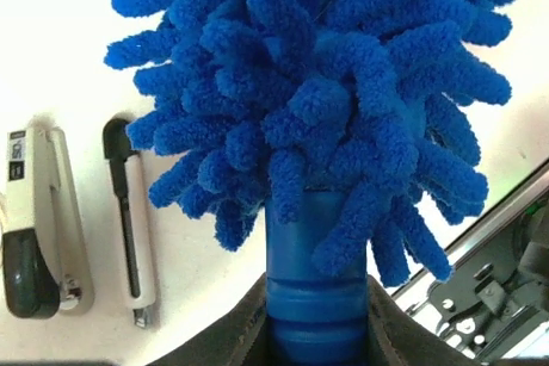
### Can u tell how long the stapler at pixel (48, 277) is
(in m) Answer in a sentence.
A ruler laid along the stapler at pixel (48, 277) would read about 0.15 m.

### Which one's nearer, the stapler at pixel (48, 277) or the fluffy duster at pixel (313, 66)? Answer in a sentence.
Weighing the stapler at pixel (48, 277) against the fluffy duster at pixel (313, 66) for camera distance, the nearer is the fluffy duster.

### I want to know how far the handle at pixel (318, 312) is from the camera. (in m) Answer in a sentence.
The distance from the camera to the handle at pixel (318, 312) is 0.11 m.

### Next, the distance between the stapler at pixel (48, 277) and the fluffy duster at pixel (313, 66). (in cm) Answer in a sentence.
The stapler at pixel (48, 277) and the fluffy duster at pixel (313, 66) sit about 32 cm from each other.

